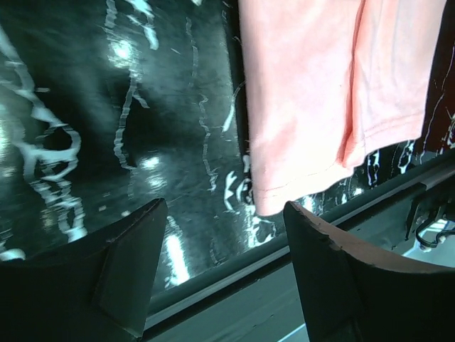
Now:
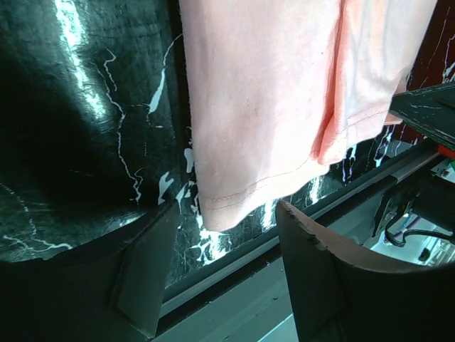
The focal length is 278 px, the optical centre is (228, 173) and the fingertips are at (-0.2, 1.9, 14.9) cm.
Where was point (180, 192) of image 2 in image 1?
[239, 186]
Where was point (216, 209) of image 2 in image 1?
[265, 198]
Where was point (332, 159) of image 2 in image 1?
[353, 163]
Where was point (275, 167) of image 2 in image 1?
[307, 168]
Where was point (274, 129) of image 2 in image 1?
[305, 140]
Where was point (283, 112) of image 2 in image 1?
[312, 129]
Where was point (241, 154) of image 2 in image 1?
[283, 158]
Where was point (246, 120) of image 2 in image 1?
[286, 135]
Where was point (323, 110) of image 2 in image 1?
[344, 126]
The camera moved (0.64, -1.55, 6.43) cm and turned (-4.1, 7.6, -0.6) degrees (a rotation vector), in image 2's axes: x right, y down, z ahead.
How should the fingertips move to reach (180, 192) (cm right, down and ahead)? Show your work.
Match in image 1: (239, 186)
Lens distortion: small
Corrected for the turn = (239, 186) rotated by (4.1, -7.6, 0.6) degrees = (202, 166)
Disparity in y = 166 - 192 = -26 px
Pixels from centre = 166 - 173 = -7 px
Depth = (focal length · move down - pixels from centre · move ahead) / disparity = (278 · (-1.55) - (-7) · 6.43) / (-26) = (-430.9 - (-45.01)) / (-26) = -385.89 / (-26) = 14.8 cm
Right of the camera = (x - centre x) · depth / focal length = (180 - 228) · 14.8 / 278 = -2.6 cm
Down from the camera = (y - centre y) · depth / focal length = (192 - 173) · 14.8 / 278 = 1.0 cm
From the fingertips = (right, down, depth) - fingertips = (-2.6, 1.0, 14.8) - (-0.2, 1.9, 14.9) = (-2.4, -0.9, -0.1) cm
Between the fingers? maybe
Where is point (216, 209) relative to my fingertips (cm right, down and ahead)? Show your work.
Match in image 1: (265, 198)
Lens distortion: small
Corrected for the turn = (265, 198) rotated by (4.1, -7.6, 0.6) degrees = (228, 178)
Disparity in y = 178 - 209 = -31 px
Pixels from centre = 178 - 173 = 5 px
Depth = (focal length · move down - pixels from centre · move ahead) / disparity = (278 · (-1.55) - 5 · 6.43) / (-31) = (-430.9 - 32.15) / (-31) = -463.05 / (-31) = 14.9 cm
Right of the camera = (x - centre x) · depth / focal length = (216 - 228) · 14.9 / 278 = -0.6 cm
Down from the camera = (y - centre y) · depth / focal length = (209 - 173) · 14.9 / 278 = 1.9 cm
From the fingertips = (right, down, depth) - fingertips = (-0.6, 1.9, 14.9) - (-0.2, 1.9, 14.9) = (-0.4, 0.0, 0.0) cm
Between the fingers? yes
